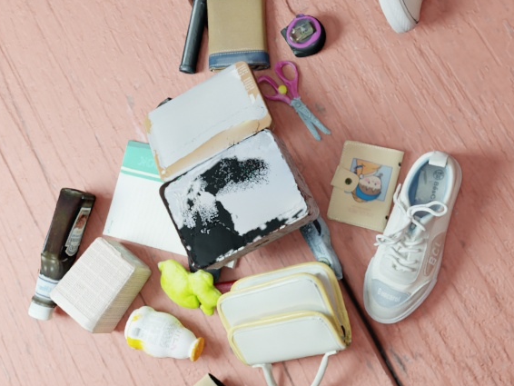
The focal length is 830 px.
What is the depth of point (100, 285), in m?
1.154
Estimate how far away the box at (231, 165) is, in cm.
113.3
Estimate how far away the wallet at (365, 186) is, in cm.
114.8
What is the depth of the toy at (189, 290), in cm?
117.7
